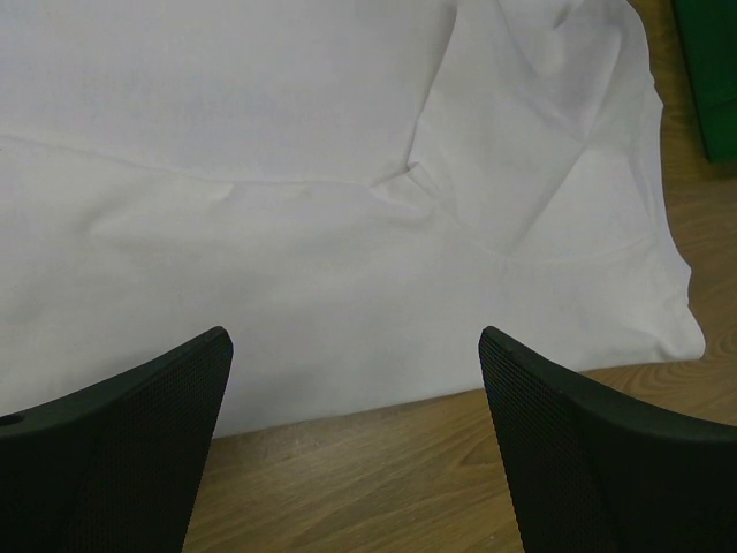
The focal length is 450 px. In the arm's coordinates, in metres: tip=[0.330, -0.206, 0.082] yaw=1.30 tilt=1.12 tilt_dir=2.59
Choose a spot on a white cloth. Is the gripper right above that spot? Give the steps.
White cloth: at (219, 161)
Where the gripper would land: (288, 344)
Gap right in the picture ≈ -0.036 m
Gap up in the picture ≈ 0.079 m
Picture right, in the arm's axes = (cos(yaw), sin(yaw)) = (cos(1.30), sin(1.30)) = (0.267, 0.964)
Picture up, in the arm's axes = (-sin(yaw), cos(yaw)) = (-0.964, 0.267)
Move = gap right × picture right + gap up × picture up = -0.036 × (0.267, 0.964) + 0.079 × (-0.964, 0.267) = (-0.086, -0.014) m
New position = tip + move = (0.330, -0.206) + (-0.086, -0.014) = (0.244, -0.220) m
Distance to move = √((-0.086)² + (-0.014)²) = 0.087 m
Lined up (within 0.02 m)? 0.087 ≥ 0.02, so no
